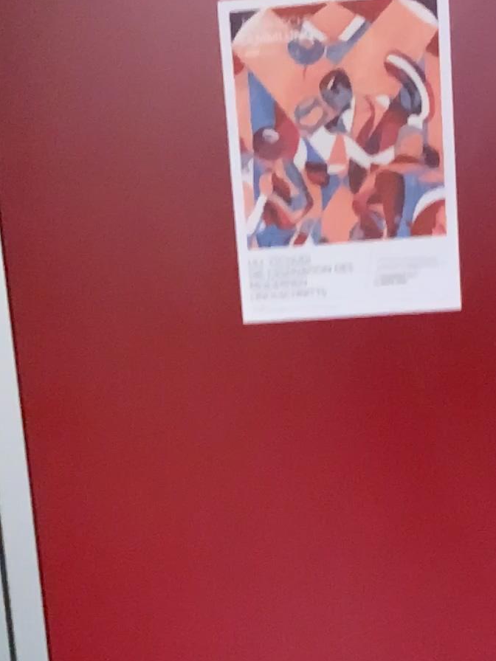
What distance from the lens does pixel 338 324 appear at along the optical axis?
5.26 feet

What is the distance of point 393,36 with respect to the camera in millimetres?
1542

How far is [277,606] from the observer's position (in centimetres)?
167

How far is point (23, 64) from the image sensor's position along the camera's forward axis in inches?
64.1

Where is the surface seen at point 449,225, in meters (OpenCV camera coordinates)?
(0.26, -0.14, 1.56)

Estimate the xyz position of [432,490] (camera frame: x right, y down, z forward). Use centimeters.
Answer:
(25, 22, 162)

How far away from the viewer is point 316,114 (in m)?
1.57

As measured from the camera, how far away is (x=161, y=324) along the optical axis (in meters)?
1.65

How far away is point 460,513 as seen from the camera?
161cm

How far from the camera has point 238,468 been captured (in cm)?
166

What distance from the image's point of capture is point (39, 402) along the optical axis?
1685 mm

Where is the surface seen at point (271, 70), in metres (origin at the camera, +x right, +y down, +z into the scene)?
(0.03, -0.34, 1.57)
